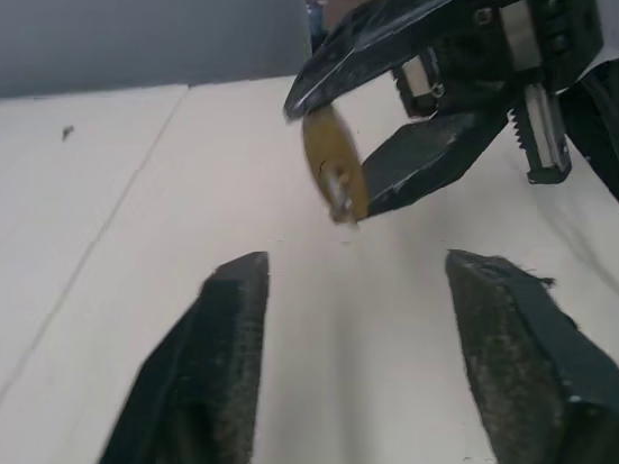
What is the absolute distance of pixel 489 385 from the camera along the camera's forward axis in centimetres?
7.8

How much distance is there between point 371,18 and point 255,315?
75mm

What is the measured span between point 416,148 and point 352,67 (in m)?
0.037

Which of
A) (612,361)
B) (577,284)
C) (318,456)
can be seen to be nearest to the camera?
(612,361)

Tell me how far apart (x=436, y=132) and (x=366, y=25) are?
0.043m

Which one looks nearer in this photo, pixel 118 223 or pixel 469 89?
pixel 469 89

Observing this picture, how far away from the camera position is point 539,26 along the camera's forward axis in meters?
0.122

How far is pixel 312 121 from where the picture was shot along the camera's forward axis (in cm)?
10.0

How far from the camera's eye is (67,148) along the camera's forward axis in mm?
474

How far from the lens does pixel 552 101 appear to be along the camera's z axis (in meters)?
0.134

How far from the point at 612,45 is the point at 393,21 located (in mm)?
81

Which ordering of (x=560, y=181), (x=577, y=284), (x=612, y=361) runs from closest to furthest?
(x=612, y=361) < (x=560, y=181) < (x=577, y=284)

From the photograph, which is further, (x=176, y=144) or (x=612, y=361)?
(x=176, y=144)

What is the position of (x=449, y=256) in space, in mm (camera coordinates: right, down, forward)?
(35, 6, 109)

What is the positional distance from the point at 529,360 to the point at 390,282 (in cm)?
20.7

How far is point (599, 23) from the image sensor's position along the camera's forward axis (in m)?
0.130

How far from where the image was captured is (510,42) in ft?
0.416

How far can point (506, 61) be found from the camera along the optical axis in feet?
0.429

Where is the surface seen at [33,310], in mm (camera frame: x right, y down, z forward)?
(-183, 52, 297)

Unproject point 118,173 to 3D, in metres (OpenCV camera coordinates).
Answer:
(-0.180, -0.055, 0.421)

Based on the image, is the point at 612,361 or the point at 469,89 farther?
the point at 469,89

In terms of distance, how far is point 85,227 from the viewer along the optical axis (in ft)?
1.185

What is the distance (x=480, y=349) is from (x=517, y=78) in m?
0.092
